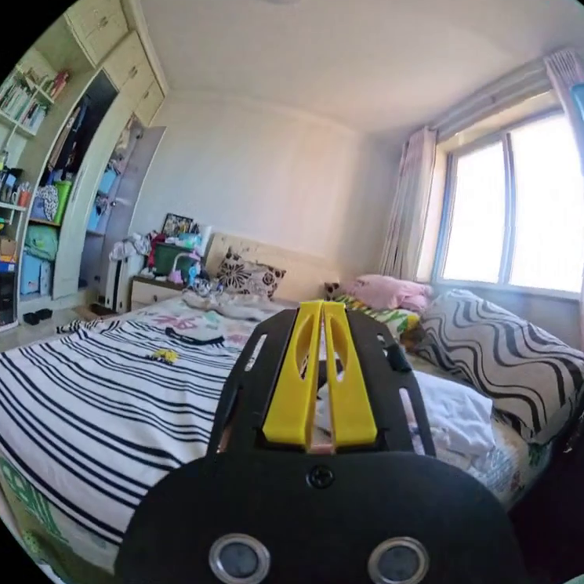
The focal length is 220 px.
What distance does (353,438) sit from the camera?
5.3 cm

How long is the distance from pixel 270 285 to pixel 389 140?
2475mm

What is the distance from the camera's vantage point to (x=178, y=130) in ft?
6.929

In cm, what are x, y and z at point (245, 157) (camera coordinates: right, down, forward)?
(-56.5, -152.6, 227.4)

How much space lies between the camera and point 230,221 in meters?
2.318

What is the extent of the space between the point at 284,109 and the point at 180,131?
1.297 metres

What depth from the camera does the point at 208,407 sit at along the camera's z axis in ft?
1.454

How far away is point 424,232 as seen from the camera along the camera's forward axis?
1.801m

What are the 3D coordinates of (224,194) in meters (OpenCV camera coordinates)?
(-0.764, -1.077, 2.284)

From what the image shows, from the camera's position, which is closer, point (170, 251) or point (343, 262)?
point (170, 251)

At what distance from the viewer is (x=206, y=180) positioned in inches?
88.15

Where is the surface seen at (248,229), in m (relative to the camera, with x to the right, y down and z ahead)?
(-0.486, -0.680, 2.351)

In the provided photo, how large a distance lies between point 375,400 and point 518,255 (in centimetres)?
179.5

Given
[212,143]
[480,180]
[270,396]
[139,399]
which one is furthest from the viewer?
[212,143]

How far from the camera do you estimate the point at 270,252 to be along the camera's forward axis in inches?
92.86

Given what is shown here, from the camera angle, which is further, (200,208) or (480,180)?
(200,208)

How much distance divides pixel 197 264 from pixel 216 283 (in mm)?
283

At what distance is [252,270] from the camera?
2078 millimetres

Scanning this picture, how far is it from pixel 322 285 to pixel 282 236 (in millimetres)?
706

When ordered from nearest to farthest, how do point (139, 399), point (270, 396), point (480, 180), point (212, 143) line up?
point (270, 396), point (139, 399), point (480, 180), point (212, 143)

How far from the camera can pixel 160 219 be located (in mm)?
2199

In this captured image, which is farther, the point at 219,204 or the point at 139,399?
the point at 219,204

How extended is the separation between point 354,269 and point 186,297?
1841 millimetres
